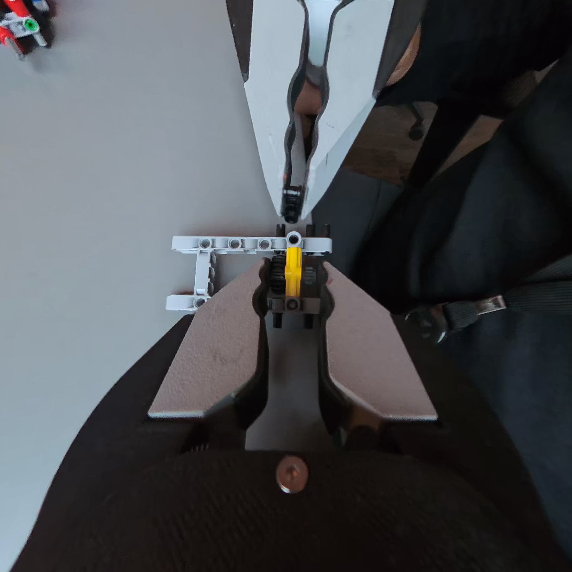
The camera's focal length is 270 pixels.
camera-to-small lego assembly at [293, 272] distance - 0.129 metres
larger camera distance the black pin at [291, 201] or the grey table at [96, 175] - The grey table
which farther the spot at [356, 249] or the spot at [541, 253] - The spot at [356, 249]
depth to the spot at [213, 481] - 0.049 metres
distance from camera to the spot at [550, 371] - 0.140 metres
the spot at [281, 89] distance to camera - 0.128 metres
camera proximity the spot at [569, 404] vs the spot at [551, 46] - The spot at [569, 404]
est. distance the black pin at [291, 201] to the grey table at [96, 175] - 0.125 metres
